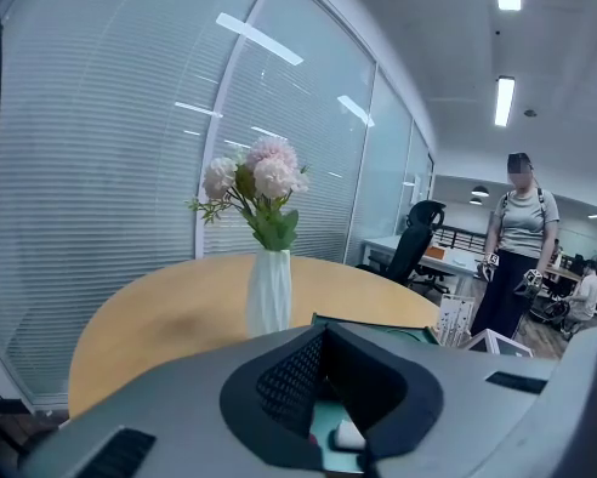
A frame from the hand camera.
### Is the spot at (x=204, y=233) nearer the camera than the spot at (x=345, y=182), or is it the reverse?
the spot at (x=204, y=233)

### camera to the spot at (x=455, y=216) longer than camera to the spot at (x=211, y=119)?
yes

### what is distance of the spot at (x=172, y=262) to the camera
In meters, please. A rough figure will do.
0.7 m

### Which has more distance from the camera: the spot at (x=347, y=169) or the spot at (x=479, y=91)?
the spot at (x=479, y=91)

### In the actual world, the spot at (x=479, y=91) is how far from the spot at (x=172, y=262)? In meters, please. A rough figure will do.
4.3 m

